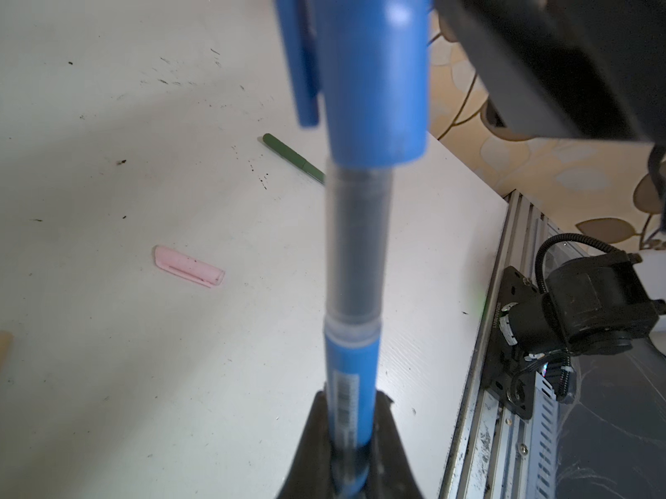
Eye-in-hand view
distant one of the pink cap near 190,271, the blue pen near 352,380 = pink cap
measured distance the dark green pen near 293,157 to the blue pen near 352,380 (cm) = 33.2
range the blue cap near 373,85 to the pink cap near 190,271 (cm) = 26.4
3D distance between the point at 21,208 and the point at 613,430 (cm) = 69.6
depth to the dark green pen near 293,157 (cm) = 35.6
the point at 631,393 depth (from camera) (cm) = 40.4
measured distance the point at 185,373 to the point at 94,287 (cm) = 9.5
